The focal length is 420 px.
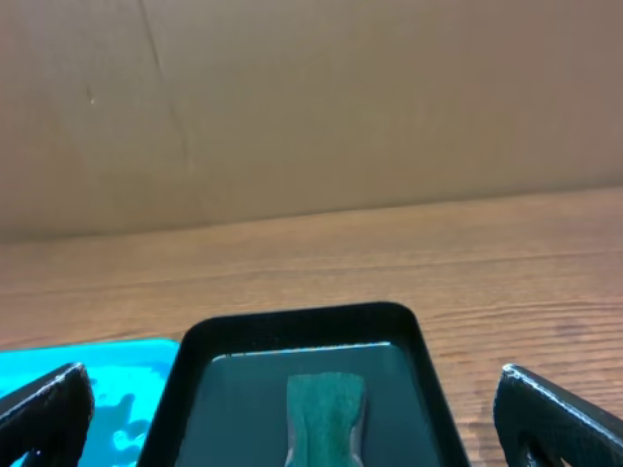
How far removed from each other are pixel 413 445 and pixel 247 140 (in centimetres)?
43.0

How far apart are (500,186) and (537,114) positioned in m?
0.105

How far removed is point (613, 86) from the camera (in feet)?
1.781

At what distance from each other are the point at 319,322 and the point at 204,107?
34.6 cm

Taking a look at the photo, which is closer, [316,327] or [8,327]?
[316,327]

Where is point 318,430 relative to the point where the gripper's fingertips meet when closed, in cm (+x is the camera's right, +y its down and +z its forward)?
(0.9, 9.0, 17.1)

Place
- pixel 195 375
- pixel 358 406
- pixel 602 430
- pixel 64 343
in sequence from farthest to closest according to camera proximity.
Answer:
1. pixel 64 343
2. pixel 195 375
3. pixel 358 406
4. pixel 602 430

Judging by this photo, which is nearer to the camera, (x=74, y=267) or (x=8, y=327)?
(x=8, y=327)

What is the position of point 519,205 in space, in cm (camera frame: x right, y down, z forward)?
(28.2, -3.8, 58.4)

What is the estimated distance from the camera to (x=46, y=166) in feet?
1.966

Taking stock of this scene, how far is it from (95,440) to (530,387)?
12.84 inches

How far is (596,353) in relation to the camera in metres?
0.335

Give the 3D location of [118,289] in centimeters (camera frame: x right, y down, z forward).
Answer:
(-23.5, 6.9, 50.2)

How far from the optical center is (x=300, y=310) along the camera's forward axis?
35.4cm

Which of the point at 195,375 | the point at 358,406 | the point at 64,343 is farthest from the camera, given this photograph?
the point at 64,343

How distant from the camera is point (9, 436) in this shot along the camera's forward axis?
0.067 metres

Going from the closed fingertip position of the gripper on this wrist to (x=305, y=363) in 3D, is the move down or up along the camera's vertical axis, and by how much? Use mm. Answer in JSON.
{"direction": "down", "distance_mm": 75}

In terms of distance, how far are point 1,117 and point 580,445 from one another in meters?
0.713

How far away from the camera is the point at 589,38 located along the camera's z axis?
0.515m

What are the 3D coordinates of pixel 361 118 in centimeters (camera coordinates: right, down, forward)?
(6.6, -15.2, 56.1)

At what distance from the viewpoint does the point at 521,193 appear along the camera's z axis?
0.618 metres

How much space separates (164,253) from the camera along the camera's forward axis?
577mm

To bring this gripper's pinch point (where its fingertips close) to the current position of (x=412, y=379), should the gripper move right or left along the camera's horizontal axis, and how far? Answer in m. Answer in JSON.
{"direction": "right", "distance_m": 0.081}

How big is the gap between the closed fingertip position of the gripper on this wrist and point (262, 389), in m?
0.255

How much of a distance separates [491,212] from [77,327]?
52.9cm

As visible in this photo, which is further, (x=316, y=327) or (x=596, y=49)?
(x=596, y=49)

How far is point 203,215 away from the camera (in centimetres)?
63.8
